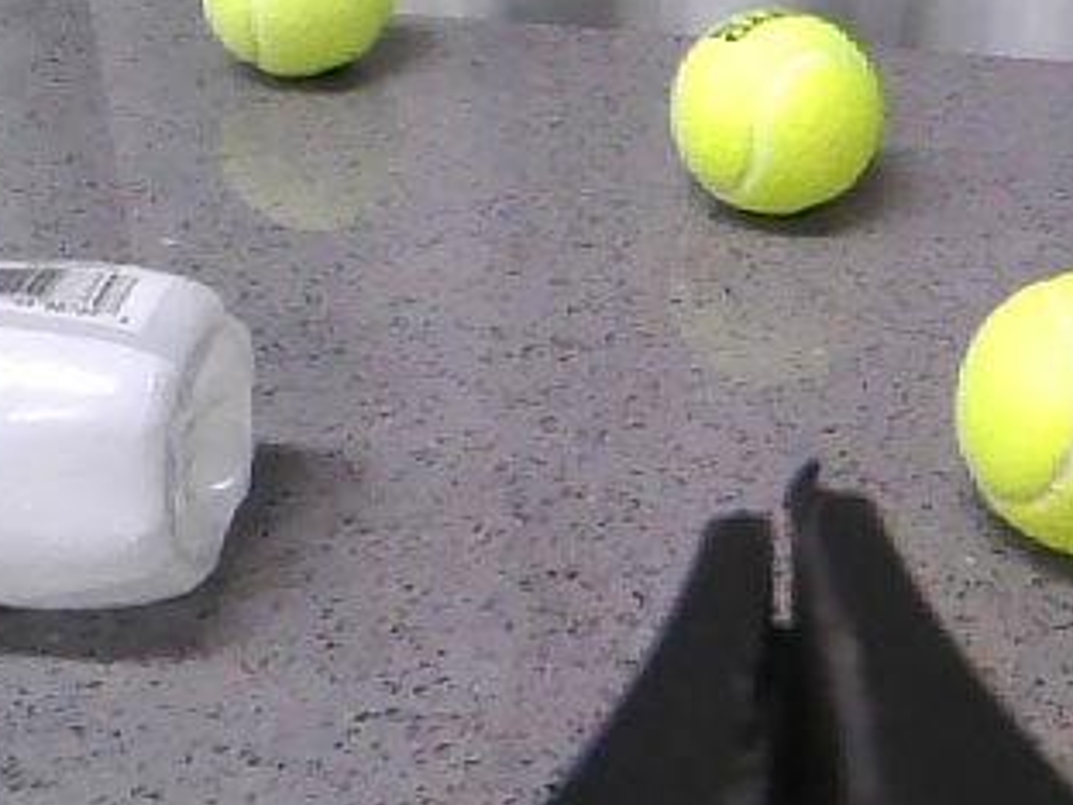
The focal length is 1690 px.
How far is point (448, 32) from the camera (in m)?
0.697
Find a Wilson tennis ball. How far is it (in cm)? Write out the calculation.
Location: (778, 94)
Edge pixels: (702, 36), (850, 185)
Size in pixels = √((850 - 702)² + (185 - 36)²) = 210 px
Physical size ≈ 6.7 cm
Depth = focal length · physical size / size in pixels = 1690 · 6.7 / 210 = 53.9 cm
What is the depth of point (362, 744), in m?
0.343
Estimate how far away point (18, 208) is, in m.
0.545
